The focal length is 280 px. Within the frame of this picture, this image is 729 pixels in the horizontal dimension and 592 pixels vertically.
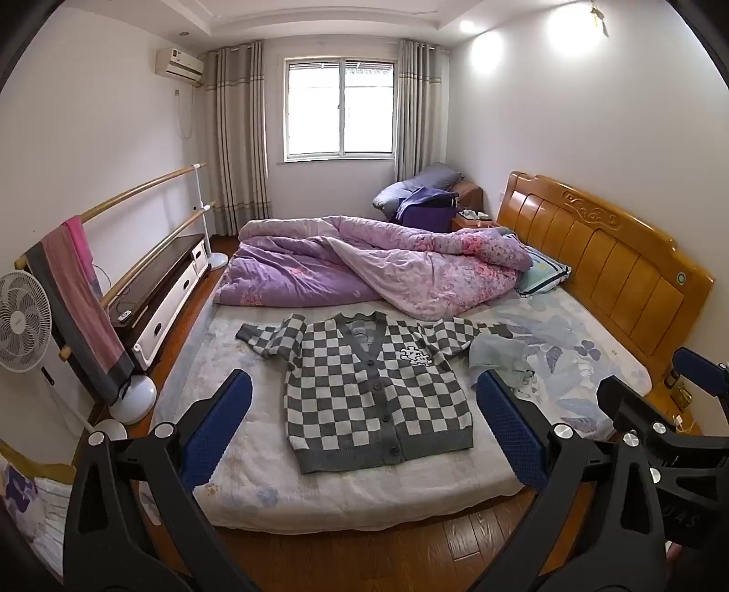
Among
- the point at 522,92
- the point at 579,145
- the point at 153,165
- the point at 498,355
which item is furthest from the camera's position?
the point at 153,165

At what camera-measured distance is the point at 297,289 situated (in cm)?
126.2

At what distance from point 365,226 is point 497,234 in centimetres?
79.9

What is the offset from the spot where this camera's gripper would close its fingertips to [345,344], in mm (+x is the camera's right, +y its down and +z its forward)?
(-68, 166, 937)

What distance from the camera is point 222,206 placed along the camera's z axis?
10.279 feet

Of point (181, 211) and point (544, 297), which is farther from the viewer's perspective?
point (181, 211)

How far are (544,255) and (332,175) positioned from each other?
2641 millimetres

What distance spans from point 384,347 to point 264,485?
26.16 inches

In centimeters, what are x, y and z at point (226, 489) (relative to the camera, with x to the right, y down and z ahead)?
(-35.8, 51.8, 53.5)

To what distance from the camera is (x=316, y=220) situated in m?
1.749

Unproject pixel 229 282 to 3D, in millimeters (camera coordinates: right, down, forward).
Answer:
(-668, -49, 1292)

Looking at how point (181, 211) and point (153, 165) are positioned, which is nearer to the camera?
point (153, 165)

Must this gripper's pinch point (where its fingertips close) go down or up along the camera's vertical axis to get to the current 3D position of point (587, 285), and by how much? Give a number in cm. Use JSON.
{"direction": "up", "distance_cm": 7.2}

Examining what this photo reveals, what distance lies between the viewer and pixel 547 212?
5.089 ft

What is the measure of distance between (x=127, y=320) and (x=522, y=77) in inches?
131.42

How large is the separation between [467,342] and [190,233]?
281.0cm

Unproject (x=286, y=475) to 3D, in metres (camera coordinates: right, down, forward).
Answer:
(-0.200, 0.484, 0.604)

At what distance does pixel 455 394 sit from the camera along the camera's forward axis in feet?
2.789

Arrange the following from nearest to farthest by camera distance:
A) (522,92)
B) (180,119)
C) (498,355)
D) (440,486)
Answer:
(440,486)
(498,355)
(522,92)
(180,119)

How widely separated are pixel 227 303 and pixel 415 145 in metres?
2.996

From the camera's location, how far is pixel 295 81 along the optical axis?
268.4cm

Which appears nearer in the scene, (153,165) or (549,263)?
(549,263)

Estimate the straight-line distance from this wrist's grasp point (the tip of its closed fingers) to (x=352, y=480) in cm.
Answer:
66.2

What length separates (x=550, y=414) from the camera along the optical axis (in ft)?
2.430

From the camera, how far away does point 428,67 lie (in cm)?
254.0

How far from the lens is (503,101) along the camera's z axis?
1.864m

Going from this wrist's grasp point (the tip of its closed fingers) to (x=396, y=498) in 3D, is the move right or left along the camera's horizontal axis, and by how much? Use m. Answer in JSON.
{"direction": "right", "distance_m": 0.088}
